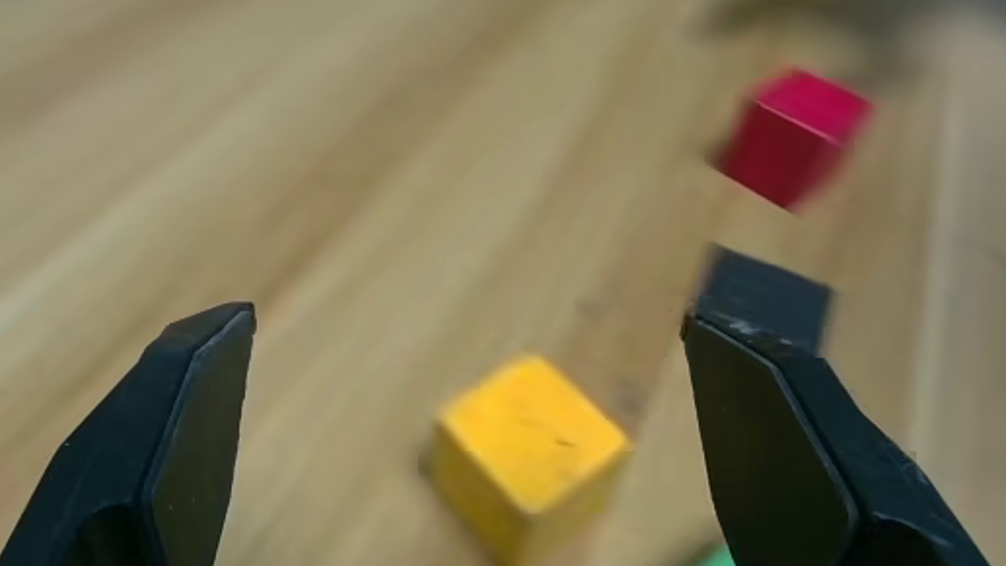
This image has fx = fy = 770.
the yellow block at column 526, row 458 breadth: 5 cm.
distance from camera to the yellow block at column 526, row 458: 20 cm.
